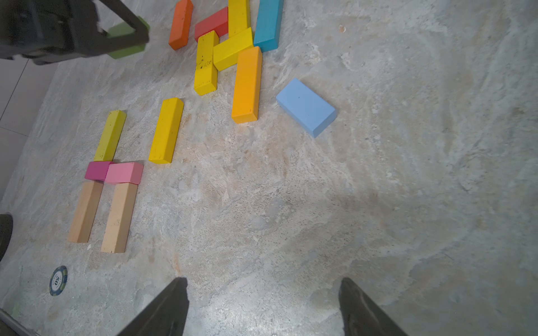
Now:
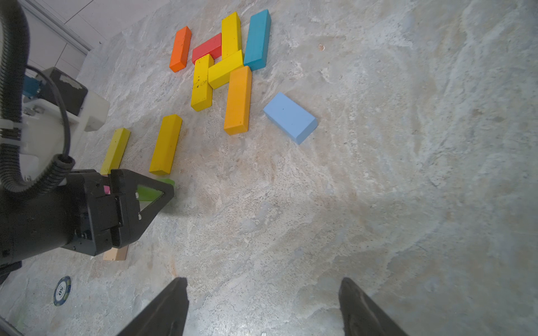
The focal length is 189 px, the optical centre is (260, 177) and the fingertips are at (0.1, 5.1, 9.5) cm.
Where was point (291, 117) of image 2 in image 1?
[306, 107]
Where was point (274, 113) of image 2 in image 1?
[287, 102]
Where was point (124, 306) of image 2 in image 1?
[125, 299]
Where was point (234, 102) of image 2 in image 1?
[243, 87]
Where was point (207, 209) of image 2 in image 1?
[213, 203]
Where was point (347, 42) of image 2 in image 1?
[371, 24]
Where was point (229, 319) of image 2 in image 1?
[237, 319]
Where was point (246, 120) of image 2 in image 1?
[256, 107]
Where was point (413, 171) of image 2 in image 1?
[442, 173]
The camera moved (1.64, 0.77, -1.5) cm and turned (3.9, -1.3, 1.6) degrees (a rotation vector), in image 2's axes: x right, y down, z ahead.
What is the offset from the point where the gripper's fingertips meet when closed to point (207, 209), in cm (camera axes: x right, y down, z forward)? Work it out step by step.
Same point in image 1: (213, 203)
Lens distortion: small
Without the rotation = (213, 203) rotated by (-3.9, 1.3, -1.6) degrees = (218, 217)
Shift in x = 218 − 207 = 11 px
Pixels from centre = 218 − 260 = -42 px
Depth = (focal length × move right − pixels from centre × move ahead) / shift = (189 × 1.64 − (-42) × (-1.5)) / 11 = (309.96 − 63) / 11 = 246.96 / 11 = 22.5 cm
Right of the camera ≈ -6.3 cm
Down from the camera ≈ 3.5 cm
Offset = (right, down, depth) − fingertips = (-6.3, 3.5, 22.5) − (0.1, 5.1, 9.5) = (-6.4, -1.6, 13.0) cm
Would the fingertips close on that exact spot? no
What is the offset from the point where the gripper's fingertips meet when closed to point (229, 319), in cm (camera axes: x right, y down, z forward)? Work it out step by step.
Same point in image 1: (237, 319)
Lens distortion: small
Without the rotation = (237, 319) rotated by (-3.9, 1.3, -1.6) degrees = (245, 340)
Shift in y = 340 − 319 = 21 px
Pixels from centre = 340 − 177 = 163 px
Depth = (focal length × move down − pixels from centre × move ahead) / shift = (189 × 0.77 − 163 × (-1.5)) / 21 = (145.53 − (-244.5)) / 21 = 390.03 / 21 = 18.6 cm
Right of the camera ≈ -3.0 cm
Down from the camera ≈ 13.1 cm
Offset = (right, down, depth) − fingertips = (-3.0, 13.1, 18.6) − (0.1, 5.1, 9.5) = (-3.1, 8.0, 9.1) cm
Would the fingertips close on that exact spot? no
